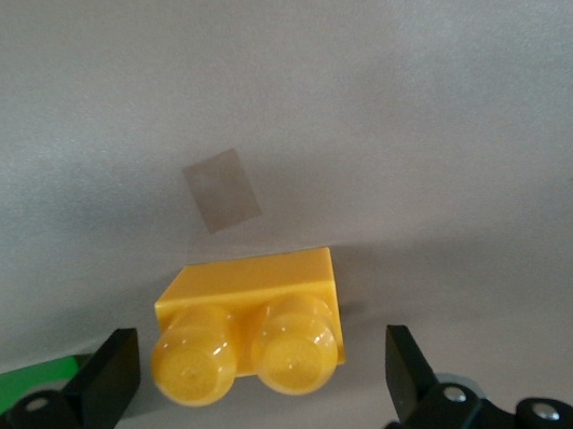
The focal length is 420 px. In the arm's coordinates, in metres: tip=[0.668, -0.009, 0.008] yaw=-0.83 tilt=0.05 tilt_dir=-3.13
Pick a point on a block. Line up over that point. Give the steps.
Block: pixel (249, 329)
Spot straight below the gripper: (264, 335)
Error right in the image ≈ -0.002 m
Error up in the image ≈ 0.015 m
Image right, in the arm's axes = (cos(yaw), sin(yaw)) = (cos(-0.83), sin(-0.83)) = (0.675, -0.738)
Image up, in the arm's axes = (-sin(yaw), cos(yaw)) = (0.738, 0.675)
Move = error right × image right + error up × image up = -0.002 × (0.675, -0.738) + 0.015 × (0.738, 0.675) = (0.010, 0.012) m
Goal = tip + move = (0.668, -0.009) + (0.010, 0.012) = (0.678, 0.003) m
Distance to move = √(0.010² + 0.012²) = 0.016 m
Lined up already (within 0.02 m)? 0.016 < 0.02, so yes
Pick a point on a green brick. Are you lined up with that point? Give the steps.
Green brick: pixel (7, 388)
Spot straight below the gripper: (264, 335)
Error right in the image ≈ -0.109 m
Error up in the image ≈ -0.025 m
Image right, in the arm's axes = (cos(yaw), sin(yaw)) = (cos(-0.83), sin(-0.83)) = (0.675, -0.738)
Image up, in the arm's axes = (-sin(yaw), cos(yaw)) = (0.738, 0.675)
Move = error right × image right + error up × image up = -0.109 × (0.675, -0.738) + (-0.025) × (0.738, 0.675) = (-0.092, 0.064) m
Goal = tip + move = (0.668, -0.009) + (-0.092, 0.064) = (0.576, 0.055) m
Distance to move = √((-0.092)² + 0.064²) = 0.112 m
Lined up (within 0.02 m)? 0.112 ≥ 0.02, so no
